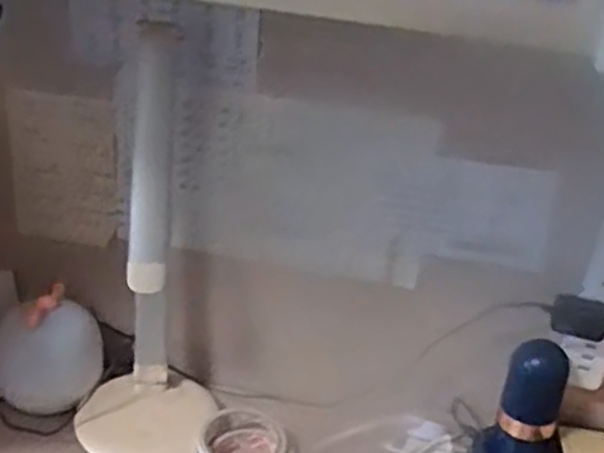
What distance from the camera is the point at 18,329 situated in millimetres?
863

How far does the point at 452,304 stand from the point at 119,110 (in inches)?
15.96

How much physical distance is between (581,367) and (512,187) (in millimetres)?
205

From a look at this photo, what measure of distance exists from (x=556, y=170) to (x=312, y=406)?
0.39m

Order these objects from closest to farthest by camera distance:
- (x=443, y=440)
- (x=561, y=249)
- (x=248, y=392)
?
(x=561, y=249)
(x=443, y=440)
(x=248, y=392)

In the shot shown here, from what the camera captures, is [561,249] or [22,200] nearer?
[561,249]

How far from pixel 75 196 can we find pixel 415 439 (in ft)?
1.50

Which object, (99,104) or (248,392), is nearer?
(99,104)

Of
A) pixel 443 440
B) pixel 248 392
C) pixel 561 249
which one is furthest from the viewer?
pixel 248 392

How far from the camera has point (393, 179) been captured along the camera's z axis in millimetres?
825

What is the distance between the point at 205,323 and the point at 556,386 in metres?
0.41

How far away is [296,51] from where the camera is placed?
2.576ft

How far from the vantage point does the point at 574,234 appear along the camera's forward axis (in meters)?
0.76

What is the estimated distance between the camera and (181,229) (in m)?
0.92

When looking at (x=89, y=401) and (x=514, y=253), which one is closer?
(x=514, y=253)

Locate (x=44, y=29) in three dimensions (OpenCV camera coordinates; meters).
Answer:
(-0.231, -0.177, 0.741)

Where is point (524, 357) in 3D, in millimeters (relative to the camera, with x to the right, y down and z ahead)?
(223, 131, 800)

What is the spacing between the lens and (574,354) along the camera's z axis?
0.82 metres

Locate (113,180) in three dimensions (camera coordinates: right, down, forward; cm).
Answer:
(-20.6, -5.0, 89.2)

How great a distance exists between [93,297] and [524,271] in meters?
0.50

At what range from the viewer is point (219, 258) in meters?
0.93

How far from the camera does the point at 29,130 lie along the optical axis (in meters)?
0.88

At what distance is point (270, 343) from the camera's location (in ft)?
3.09
